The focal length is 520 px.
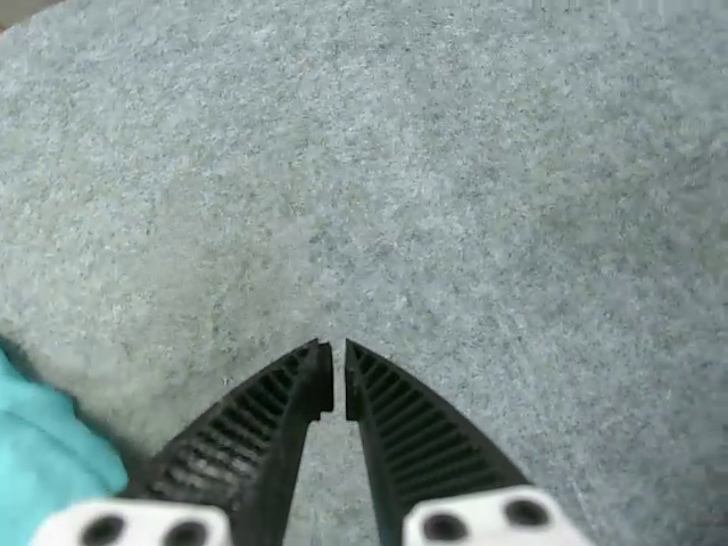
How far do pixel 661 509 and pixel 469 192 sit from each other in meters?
0.170

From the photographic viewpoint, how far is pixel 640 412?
23.7 centimetres

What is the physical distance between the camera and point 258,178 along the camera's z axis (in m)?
0.305

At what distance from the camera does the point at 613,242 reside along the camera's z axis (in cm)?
25.1

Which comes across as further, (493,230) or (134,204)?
(134,204)

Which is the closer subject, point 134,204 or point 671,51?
point 671,51

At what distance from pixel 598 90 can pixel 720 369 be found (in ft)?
0.474

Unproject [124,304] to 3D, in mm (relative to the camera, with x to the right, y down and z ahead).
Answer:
(-143, 24, 318)

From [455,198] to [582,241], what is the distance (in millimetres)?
66

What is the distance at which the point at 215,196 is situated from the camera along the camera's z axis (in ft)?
1.023

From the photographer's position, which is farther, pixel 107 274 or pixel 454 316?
pixel 107 274

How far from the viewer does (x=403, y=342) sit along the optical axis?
0.269 metres

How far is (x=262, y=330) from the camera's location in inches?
11.44

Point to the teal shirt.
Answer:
[46, 456]

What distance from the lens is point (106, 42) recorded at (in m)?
0.352

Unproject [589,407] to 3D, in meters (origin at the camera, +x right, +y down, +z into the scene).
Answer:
(0.109, 0.066, 0.243)

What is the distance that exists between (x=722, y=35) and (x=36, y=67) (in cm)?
42.4

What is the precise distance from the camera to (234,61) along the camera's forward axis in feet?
1.053
